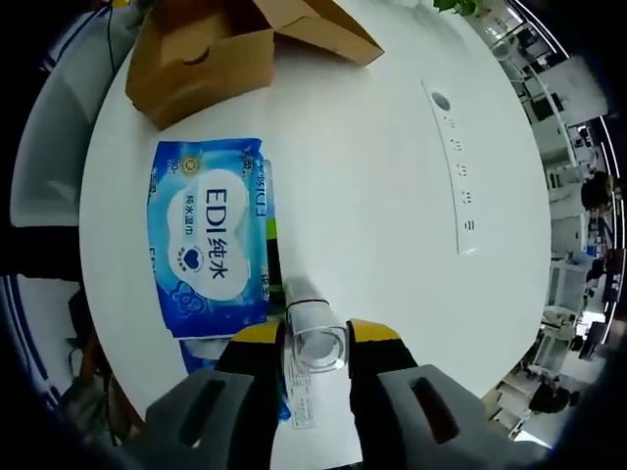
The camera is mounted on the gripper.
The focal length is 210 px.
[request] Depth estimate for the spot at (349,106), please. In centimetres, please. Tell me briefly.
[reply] 22.0 centimeters or so.
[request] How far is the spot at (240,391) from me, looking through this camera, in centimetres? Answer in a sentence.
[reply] It's roughly 4.8 centimeters from the lens.
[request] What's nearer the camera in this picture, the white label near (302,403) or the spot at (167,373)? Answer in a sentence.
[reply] It's the white label near (302,403).
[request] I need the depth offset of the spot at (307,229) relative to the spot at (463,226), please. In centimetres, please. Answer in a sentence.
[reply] My estimate is -3.5 centimeters.
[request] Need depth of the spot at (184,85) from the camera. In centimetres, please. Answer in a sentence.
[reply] The camera is 13.6 centimeters from the spot at (184,85).
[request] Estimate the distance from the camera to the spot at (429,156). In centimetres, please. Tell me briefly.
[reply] Roughly 23.6 centimeters.
